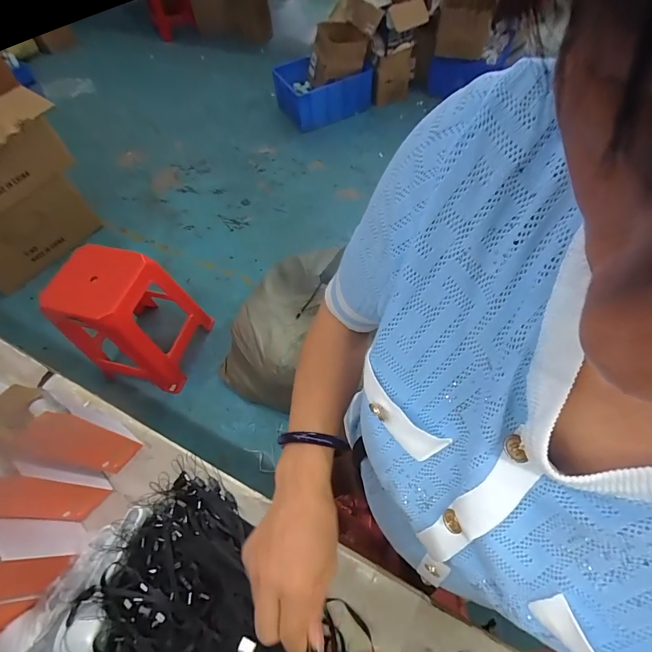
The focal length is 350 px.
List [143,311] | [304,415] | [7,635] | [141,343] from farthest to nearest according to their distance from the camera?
[143,311]
[141,343]
[7,635]
[304,415]

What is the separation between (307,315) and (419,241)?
1105 mm

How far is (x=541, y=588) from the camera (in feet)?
0.731

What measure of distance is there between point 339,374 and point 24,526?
1.374 feet

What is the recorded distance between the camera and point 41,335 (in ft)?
5.123

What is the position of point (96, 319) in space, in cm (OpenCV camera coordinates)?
(-66.9, -2.0, 102.5)

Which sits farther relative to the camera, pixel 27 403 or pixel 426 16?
pixel 426 16

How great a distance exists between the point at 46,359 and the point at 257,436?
3.364 ft

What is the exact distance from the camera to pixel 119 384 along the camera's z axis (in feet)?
4.603

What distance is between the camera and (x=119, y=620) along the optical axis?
1.407 ft

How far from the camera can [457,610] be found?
1.449ft

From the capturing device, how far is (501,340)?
20.9cm

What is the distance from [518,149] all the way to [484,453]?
0.573 ft

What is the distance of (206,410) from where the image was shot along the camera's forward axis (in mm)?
1367

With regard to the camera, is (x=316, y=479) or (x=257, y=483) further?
(x=257, y=483)

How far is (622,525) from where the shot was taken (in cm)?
18.1

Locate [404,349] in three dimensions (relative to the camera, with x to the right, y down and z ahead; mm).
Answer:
(53, 16, 239)

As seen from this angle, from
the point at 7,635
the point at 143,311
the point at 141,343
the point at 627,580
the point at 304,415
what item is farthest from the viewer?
the point at 143,311

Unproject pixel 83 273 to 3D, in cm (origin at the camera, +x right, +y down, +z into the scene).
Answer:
(-77.1, -16.6, 111.9)

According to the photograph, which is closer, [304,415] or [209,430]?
[304,415]

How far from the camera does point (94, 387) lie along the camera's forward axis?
4.590 feet

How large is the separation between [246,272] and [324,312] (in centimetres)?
134.5

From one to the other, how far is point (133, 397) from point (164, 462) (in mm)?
1008
